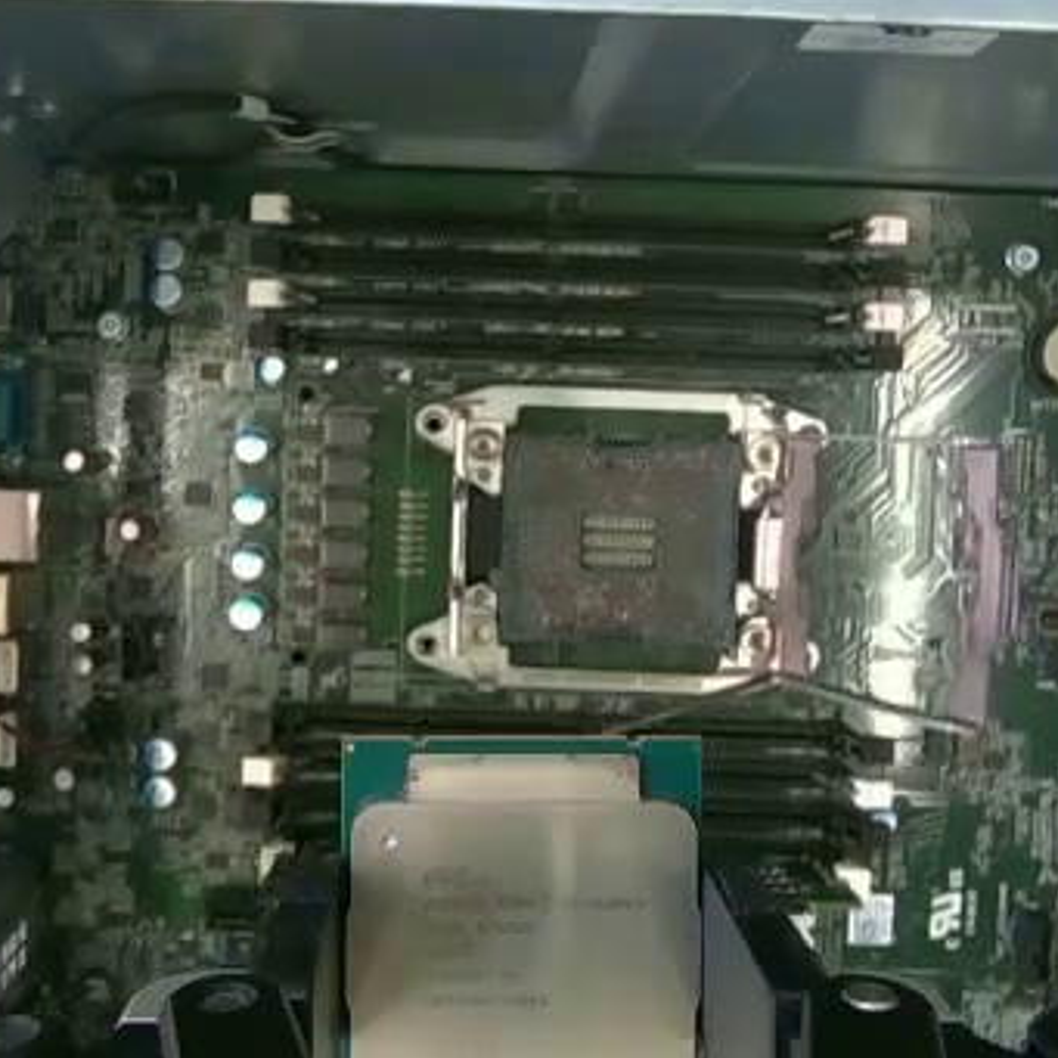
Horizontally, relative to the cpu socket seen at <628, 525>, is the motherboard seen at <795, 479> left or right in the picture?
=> right
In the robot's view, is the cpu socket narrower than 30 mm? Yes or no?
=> no
